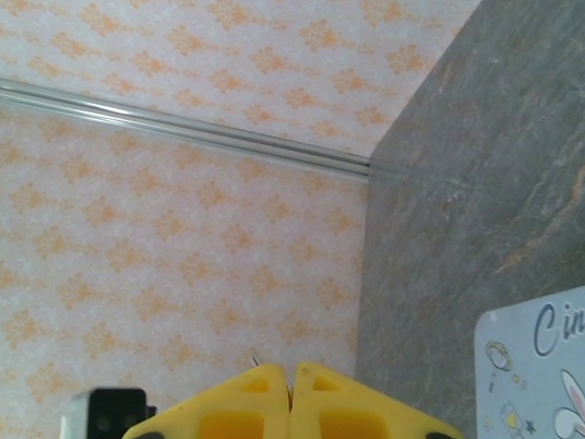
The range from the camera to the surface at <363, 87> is 26.0 in.
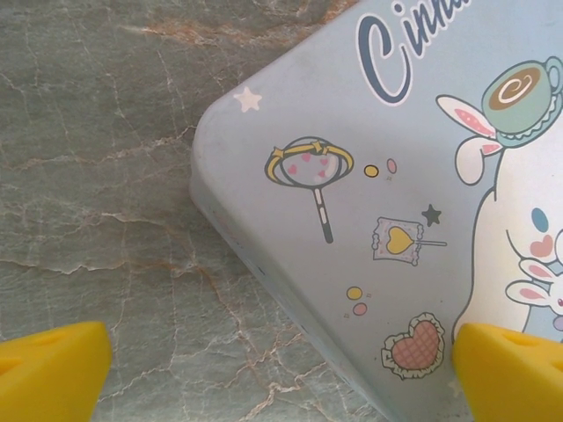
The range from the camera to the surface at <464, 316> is 3.7 in.
